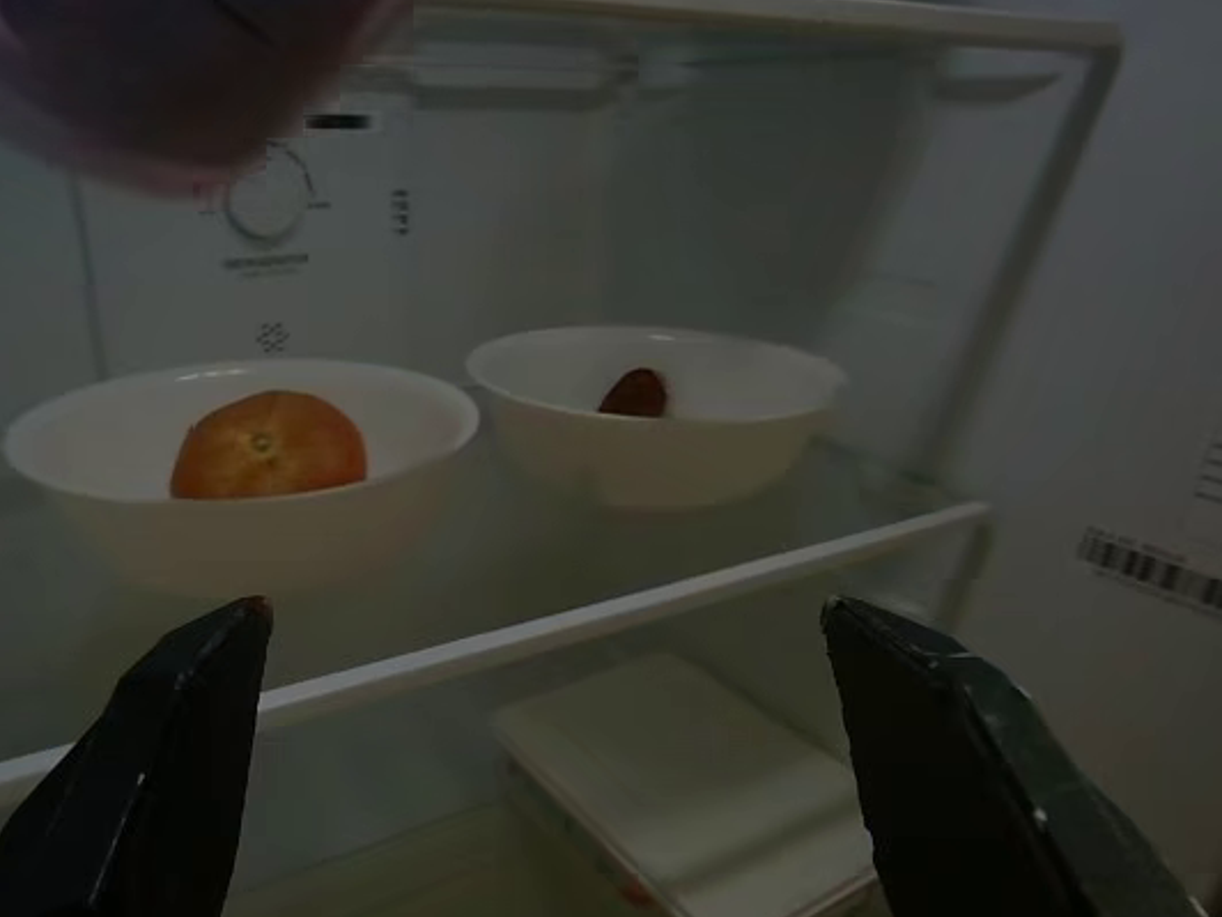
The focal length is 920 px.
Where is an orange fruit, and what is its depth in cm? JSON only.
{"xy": [269, 442], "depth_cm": 27.8}
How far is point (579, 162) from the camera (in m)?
0.498
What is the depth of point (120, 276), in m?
0.413
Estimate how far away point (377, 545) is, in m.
0.288
